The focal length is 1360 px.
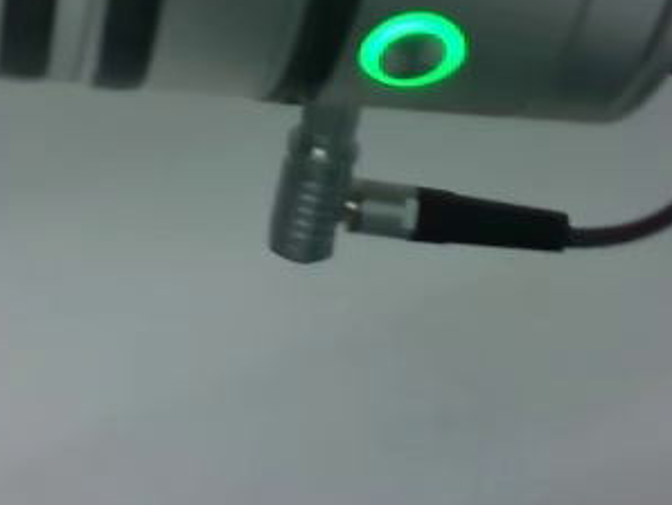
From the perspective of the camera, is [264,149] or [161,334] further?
[264,149]

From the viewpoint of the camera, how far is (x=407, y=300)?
1.369 feet

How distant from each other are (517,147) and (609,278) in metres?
0.07

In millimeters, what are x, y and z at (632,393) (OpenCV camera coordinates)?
(82, 39, 386)

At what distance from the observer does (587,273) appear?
0.42m

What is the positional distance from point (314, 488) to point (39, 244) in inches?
5.41

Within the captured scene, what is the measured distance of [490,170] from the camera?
45.6 centimetres

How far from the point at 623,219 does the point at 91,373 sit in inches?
6.75

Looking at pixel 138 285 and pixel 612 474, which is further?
pixel 138 285

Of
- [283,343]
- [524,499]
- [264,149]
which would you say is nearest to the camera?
[524,499]

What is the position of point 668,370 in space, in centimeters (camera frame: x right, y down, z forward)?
(9.3, 3.3, 39.1)

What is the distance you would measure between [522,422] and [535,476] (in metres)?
0.02

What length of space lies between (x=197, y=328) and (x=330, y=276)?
0.147 feet

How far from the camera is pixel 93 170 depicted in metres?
0.47

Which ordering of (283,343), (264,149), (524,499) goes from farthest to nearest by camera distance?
(264,149)
(283,343)
(524,499)

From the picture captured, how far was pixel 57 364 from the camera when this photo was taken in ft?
1.35

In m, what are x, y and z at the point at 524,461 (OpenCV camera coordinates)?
(0.050, 0.056, 0.373)

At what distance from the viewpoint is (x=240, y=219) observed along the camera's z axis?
1.473ft

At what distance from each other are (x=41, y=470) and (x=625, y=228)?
0.19m

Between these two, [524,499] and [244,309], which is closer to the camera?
[524,499]

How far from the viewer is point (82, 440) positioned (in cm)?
39.1

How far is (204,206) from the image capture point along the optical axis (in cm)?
45.6

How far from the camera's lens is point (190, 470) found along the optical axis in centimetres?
38.0
